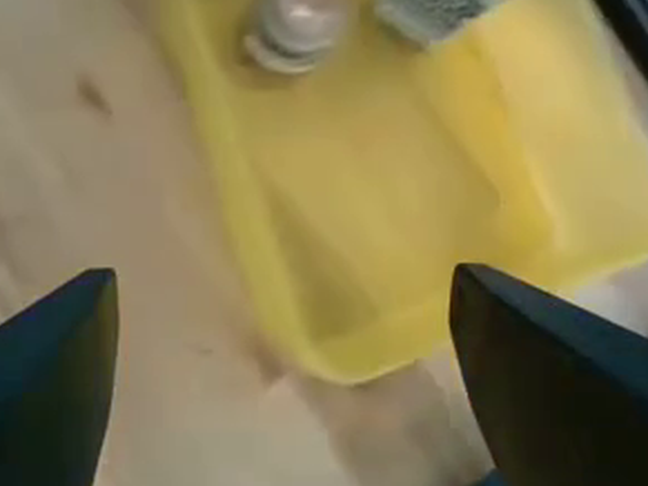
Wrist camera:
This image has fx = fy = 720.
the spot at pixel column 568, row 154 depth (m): 0.408
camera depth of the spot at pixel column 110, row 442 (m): 0.305
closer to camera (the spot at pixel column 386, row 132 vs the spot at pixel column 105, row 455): spot at pixel column 105, row 455
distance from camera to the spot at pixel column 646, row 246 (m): 0.345
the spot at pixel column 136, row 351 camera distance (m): 0.313
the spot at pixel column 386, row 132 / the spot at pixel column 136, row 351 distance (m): 0.162
